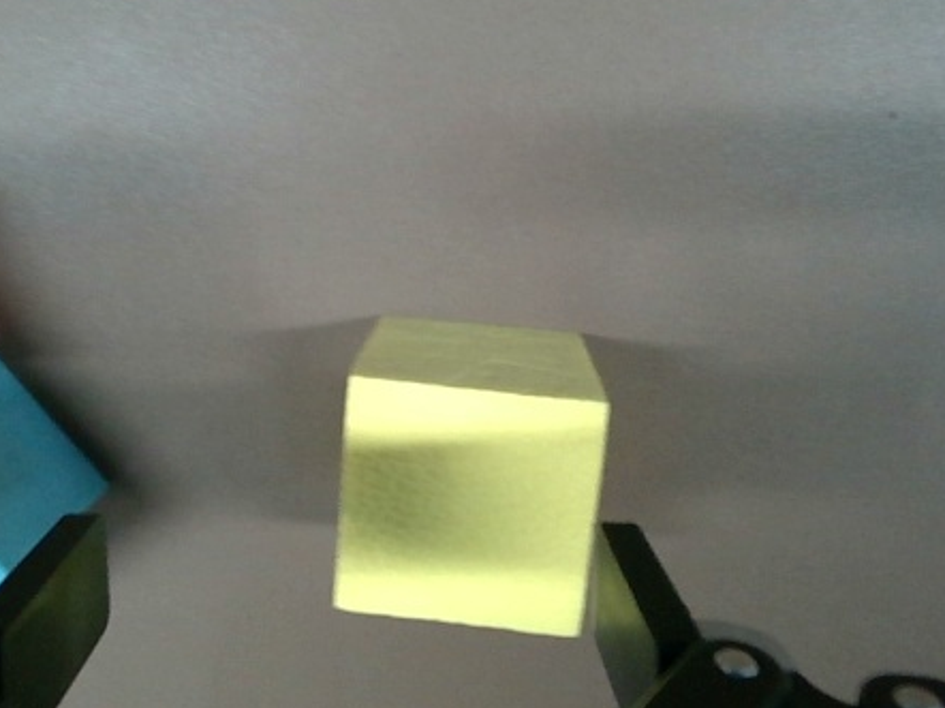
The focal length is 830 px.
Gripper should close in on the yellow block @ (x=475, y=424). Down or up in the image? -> up
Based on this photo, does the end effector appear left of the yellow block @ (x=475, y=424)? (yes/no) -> yes
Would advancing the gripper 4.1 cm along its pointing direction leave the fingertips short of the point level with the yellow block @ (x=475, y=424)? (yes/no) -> no
